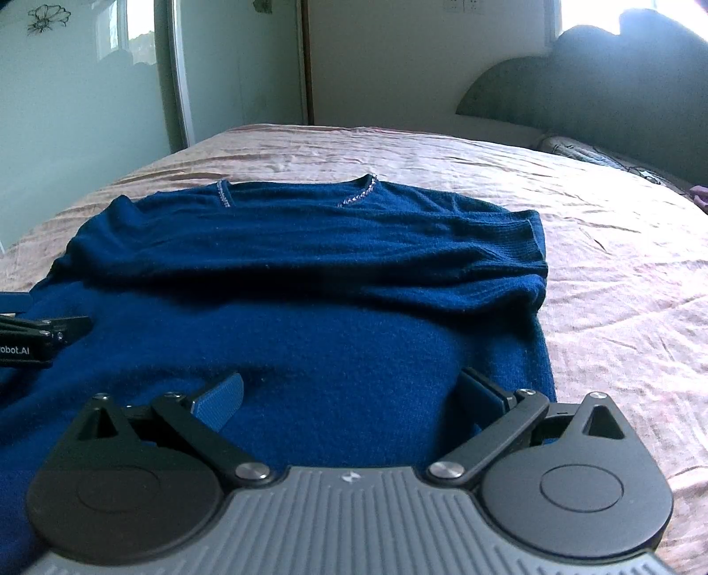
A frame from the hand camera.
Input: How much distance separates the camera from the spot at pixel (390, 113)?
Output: About 53.0 inches
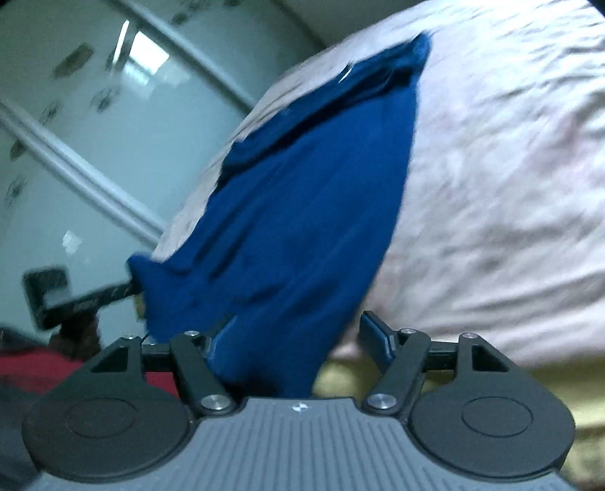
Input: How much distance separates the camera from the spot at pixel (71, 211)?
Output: About 29.0 inches
